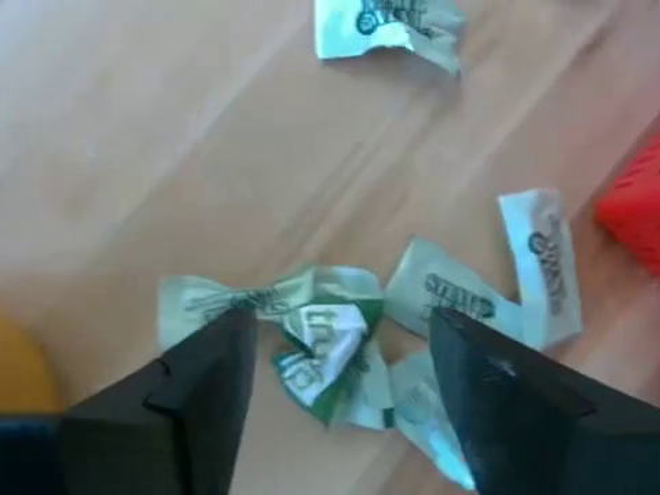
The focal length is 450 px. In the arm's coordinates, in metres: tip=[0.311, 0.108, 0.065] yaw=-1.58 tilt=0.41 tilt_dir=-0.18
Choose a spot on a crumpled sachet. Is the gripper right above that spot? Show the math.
Crumpled sachet: at (327, 345)
Spot straight below the gripper: (329, 313)
Gap right in the picture ≈ -0.001 m
Gap up in the picture ≈ -0.011 m
Picture right, in the arm's axes = (cos(yaw), sin(yaw)) = (cos(-1.58), sin(-1.58)) = (-0.009, -1.000)
Picture up, in the arm's axes = (-sin(yaw), cos(yaw)) = (1.000, -0.009)
Move = gap right × picture right + gap up × picture up = -0.001 × (-0.009, -1.000) + (-0.011) × (1.000, -0.009) = (-0.011, 0.001) m
Goal = tip + move = (0.311, 0.108) + (-0.011, 0.001) = (0.300, 0.109) m
Distance to move = √((-0.011)² + 0.001²) = 0.011 m
Lined up (within 0.02 m)? 0.011 < 0.02, so yes
